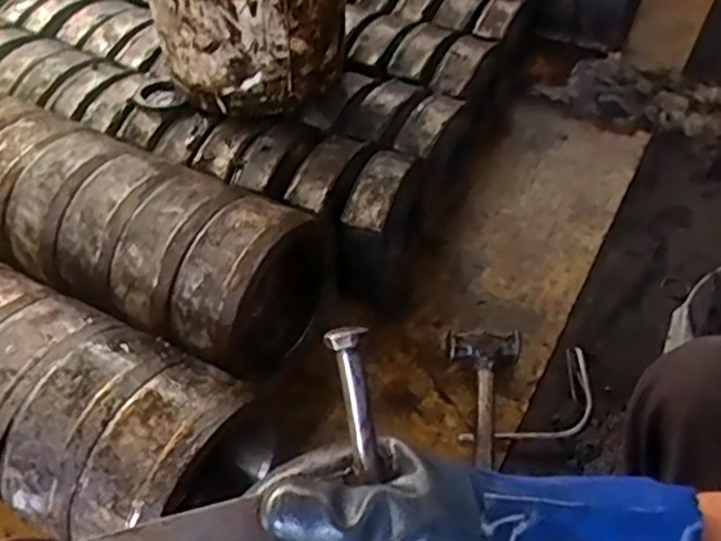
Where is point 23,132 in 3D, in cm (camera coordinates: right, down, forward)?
(-44.4, -18.2, 96.2)

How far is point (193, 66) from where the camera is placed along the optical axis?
99.9 cm

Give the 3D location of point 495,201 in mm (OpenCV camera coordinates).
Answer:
(222, -113, 1198)

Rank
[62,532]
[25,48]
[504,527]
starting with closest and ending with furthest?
[504,527], [62,532], [25,48]

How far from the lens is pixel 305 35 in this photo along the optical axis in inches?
37.78

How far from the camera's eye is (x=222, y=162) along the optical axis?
3.319 feet

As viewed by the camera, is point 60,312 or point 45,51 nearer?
point 60,312

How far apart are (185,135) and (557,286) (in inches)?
22.95

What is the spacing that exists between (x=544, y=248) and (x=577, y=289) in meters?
0.10

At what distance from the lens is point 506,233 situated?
3.750 feet

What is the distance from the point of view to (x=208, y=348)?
0.83 meters

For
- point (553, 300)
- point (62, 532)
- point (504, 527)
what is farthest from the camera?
point (553, 300)

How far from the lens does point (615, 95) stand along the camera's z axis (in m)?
1.32

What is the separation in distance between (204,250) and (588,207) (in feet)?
2.16

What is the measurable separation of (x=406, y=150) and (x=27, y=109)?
525mm

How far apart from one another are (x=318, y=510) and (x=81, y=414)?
455mm

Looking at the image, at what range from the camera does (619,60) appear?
1.34m

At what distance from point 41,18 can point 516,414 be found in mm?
1009

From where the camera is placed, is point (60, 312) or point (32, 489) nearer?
point (32, 489)

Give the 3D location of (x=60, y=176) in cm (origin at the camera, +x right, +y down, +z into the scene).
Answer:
(-37.2, -11.7, 90.5)

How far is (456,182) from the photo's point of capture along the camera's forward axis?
116.9cm

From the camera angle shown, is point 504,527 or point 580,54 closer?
point 504,527

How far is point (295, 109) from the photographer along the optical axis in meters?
1.05
